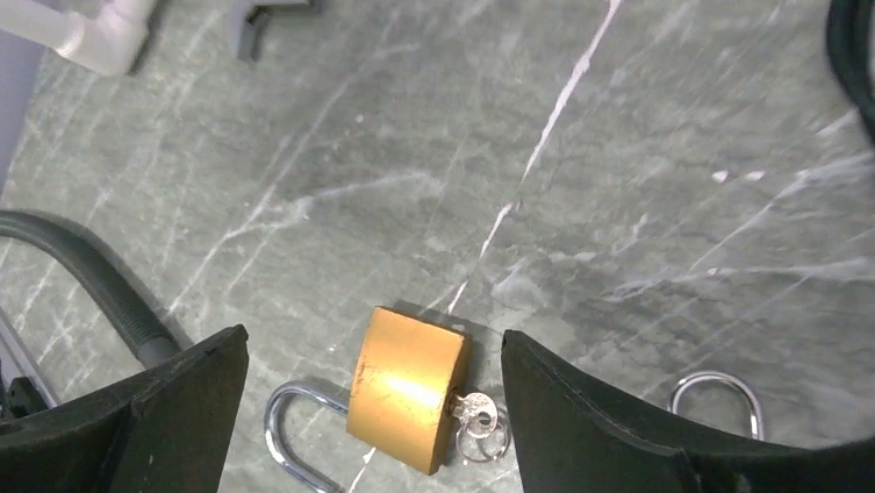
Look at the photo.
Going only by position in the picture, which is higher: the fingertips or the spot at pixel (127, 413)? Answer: the fingertips
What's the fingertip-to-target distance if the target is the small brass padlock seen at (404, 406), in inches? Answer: 3.6 inches
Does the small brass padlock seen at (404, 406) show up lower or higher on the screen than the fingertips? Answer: lower
